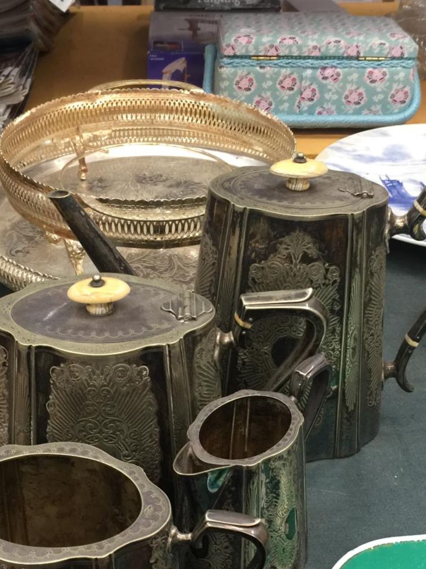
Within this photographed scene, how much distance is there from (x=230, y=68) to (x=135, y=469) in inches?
33.5

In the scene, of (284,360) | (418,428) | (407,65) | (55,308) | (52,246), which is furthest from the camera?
(407,65)

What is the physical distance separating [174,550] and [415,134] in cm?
87

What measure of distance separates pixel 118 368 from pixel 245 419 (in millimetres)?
112

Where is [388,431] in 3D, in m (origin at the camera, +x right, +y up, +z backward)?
(0.16, -0.13, -0.74)

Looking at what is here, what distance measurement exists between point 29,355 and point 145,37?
4.21 ft

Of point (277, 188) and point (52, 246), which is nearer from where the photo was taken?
point (277, 188)

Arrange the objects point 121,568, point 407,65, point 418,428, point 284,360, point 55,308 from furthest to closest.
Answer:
point 407,65 > point 418,428 > point 284,360 > point 55,308 > point 121,568

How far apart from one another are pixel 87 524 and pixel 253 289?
221 mm

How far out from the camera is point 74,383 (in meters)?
0.48

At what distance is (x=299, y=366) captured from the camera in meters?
0.54

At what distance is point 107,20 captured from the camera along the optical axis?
179cm

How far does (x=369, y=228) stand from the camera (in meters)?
0.61

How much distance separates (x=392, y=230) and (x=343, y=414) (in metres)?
0.15

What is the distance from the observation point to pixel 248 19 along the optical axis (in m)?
1.28

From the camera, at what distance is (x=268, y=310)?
1.75 ft

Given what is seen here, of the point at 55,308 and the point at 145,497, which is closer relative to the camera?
the point at 145,497

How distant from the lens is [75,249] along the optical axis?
0.79 metres

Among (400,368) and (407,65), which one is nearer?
(400,368)

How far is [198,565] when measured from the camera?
0.50 meters

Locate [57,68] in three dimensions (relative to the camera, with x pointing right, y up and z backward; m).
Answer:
(-0.28, 0.39, -1.51)

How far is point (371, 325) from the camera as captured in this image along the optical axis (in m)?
0.65

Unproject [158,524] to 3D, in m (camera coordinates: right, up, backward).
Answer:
(-0.03, -0.12, -0.41)
